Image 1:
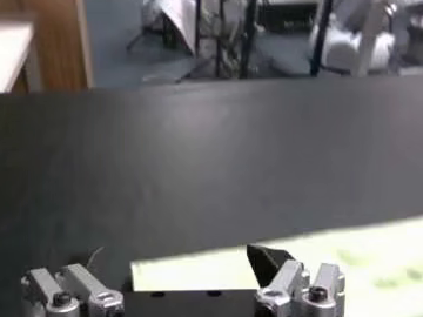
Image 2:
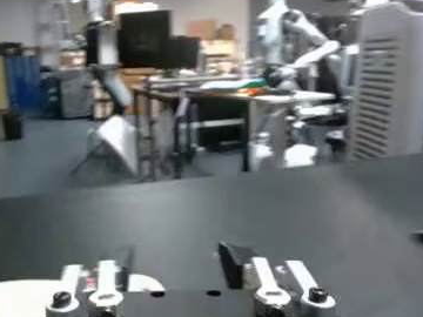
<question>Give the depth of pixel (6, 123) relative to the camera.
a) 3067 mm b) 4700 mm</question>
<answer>b</answer>
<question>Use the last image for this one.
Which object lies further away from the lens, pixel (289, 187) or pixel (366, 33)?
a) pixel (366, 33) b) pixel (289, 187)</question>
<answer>a</answer>
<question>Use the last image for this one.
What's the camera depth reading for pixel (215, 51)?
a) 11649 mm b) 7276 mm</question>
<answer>b</answer>
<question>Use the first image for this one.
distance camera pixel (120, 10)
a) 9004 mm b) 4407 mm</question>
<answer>b</answer>
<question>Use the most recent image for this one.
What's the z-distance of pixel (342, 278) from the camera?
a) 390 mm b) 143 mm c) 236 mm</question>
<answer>a</answer>
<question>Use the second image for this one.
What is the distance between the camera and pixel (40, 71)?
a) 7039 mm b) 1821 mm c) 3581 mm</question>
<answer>a</answer>
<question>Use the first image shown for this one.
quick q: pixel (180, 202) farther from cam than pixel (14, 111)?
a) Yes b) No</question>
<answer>b</answer>
